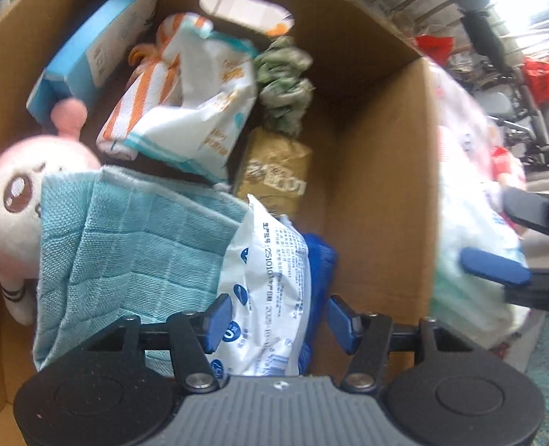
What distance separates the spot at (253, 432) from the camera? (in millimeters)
approximately 42 mm
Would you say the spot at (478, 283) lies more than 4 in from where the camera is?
yes
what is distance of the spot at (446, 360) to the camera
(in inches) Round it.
approximately 2 in
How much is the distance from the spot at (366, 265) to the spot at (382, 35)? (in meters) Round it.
approximately 0.19 m
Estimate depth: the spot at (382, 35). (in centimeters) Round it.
approximately 17 cm
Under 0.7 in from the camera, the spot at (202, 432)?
no
